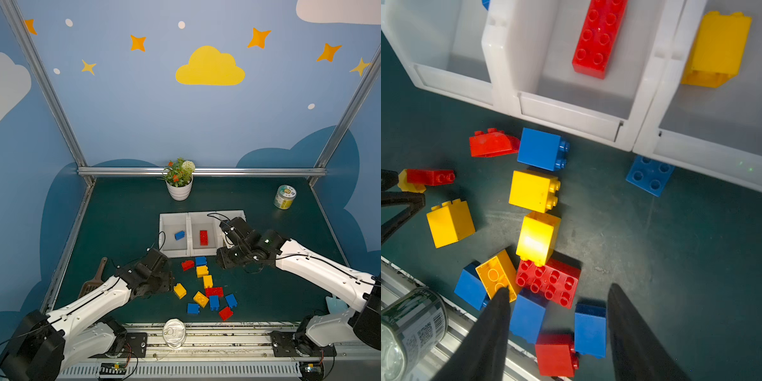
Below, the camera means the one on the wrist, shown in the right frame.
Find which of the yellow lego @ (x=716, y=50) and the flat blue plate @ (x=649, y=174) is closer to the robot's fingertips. The flat blue plate.
